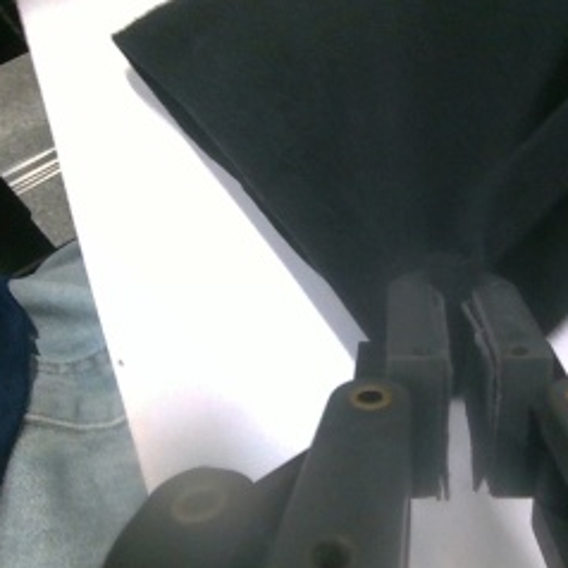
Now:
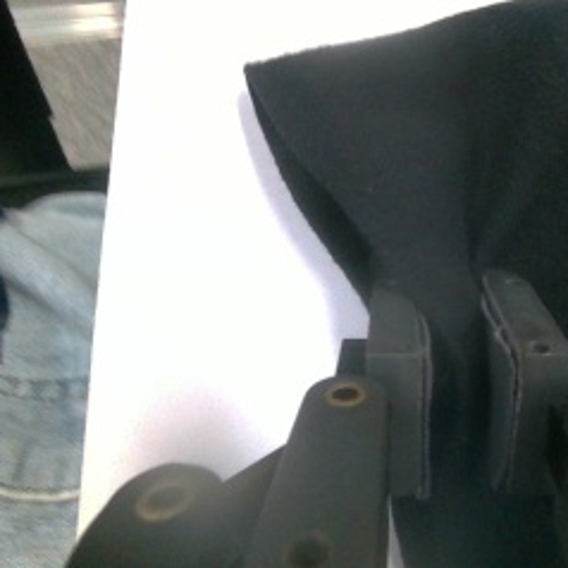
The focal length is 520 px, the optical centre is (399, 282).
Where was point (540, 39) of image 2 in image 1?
out of view
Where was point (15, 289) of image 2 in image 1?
[35, 313]
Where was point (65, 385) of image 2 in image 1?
[93, 358]
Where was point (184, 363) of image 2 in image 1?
[135, 230]
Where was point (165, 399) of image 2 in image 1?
[129, 252]
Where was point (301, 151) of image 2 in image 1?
[168, 83]
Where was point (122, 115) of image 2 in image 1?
[50, 116]
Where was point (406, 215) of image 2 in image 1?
[248, 94]
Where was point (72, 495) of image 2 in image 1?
[122, 420]
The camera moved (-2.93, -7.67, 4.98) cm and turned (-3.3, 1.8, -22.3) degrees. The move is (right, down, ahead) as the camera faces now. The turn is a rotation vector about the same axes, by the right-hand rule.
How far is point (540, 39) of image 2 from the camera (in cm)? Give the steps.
Match in image 1: out of view, so can't triangulate
Estimated depth ≈ 12.3 cm
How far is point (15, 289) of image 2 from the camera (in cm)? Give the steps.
Match in image 1: (35, 313)
Lens distortion: small
Without the rotation = (35, 313) rotated by (3.3, -1.8, 22.3) degrees = (30, 136)
Disparity in y = 136 − 289 = -153 px
Pixels from centre = 136 − 282 = -146 px
Depth = (focal length × move down − pixels from centre × move ahead) / disparity = (520 × (-7.67) − (-146) × 4.98) / (-153) = (-3988.4 − (-727.08)) / (-153) = -3261.32 / (-153) = 21.3 cm
